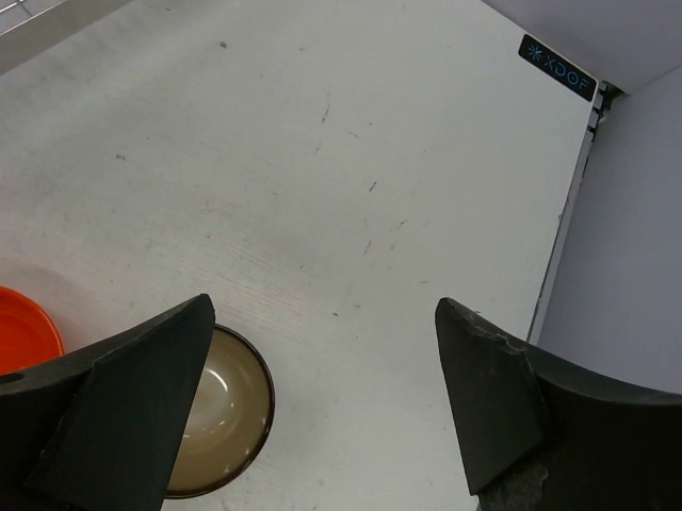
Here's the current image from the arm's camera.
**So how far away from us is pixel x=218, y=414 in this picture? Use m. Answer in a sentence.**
Along the camera's viewing axis, pixel x=218, y=414 is 0.320 m out.

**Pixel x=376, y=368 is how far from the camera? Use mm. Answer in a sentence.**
Pixel x=376, y=368 has a depth from the camera of 371 mm.

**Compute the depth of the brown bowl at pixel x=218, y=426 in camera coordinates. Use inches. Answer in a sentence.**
The brown bowl at pixel x=218, y=426 lies at roughly 12.5 in from the camera.

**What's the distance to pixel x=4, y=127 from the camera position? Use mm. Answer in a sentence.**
The range from the camera to pixel x=4, y=127 is 323 mm.

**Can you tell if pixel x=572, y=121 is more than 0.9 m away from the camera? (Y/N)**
N

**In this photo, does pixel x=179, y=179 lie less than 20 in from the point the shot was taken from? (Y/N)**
Y

